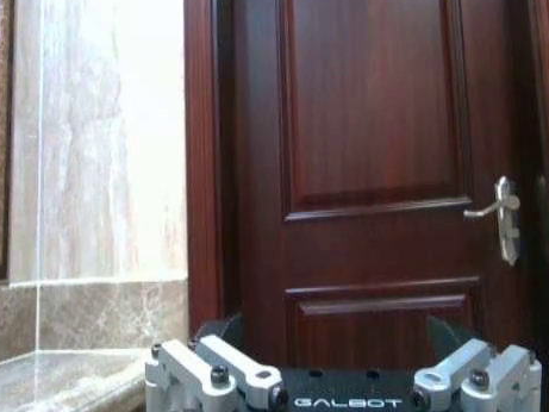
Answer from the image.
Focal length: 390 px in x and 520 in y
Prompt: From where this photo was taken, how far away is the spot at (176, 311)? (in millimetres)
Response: 929 mm

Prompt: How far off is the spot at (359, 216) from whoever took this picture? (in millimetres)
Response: 944 mm

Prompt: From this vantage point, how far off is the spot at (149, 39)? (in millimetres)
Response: 1004 mm

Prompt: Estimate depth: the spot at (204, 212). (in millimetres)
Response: 917 mm

